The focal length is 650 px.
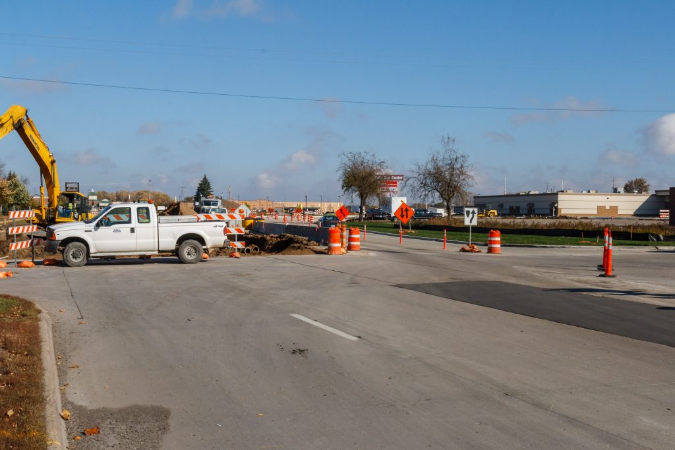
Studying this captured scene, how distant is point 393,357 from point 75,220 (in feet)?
102

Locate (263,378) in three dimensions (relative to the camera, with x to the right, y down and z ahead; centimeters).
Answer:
(-87, 180, 759)

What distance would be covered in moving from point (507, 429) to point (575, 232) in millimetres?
40504

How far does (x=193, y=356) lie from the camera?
866 centimetres

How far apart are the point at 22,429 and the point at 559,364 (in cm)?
624

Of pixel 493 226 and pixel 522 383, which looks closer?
pixel 522 383

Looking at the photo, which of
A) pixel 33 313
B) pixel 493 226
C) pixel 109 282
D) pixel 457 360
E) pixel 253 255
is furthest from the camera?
pixel 493 226

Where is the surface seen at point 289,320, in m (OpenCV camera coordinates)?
(-0.83, 1.66, 11.22)

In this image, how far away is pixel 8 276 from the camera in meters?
17.8

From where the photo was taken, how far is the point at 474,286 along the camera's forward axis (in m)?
16.3

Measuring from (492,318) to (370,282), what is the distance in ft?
18.2

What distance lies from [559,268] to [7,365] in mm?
18868

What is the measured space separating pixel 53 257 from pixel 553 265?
22.5 meters

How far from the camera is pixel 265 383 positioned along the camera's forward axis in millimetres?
7410

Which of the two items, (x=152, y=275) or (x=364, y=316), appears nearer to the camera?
(x=364, y=316)

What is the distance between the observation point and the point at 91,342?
945 cm

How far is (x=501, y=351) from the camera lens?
9047mm

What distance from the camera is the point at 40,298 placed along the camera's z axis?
13.7 m

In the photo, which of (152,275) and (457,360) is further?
(152,275)

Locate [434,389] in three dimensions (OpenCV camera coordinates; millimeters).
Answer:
(1079, 1829, 7172)

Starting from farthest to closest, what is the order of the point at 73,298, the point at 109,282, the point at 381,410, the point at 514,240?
the point at 514,240 > the point at 109,282 > the point at 73,298 > the point at 381,410

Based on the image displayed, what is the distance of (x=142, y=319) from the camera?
11.2 m

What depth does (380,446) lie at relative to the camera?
550 centimetres
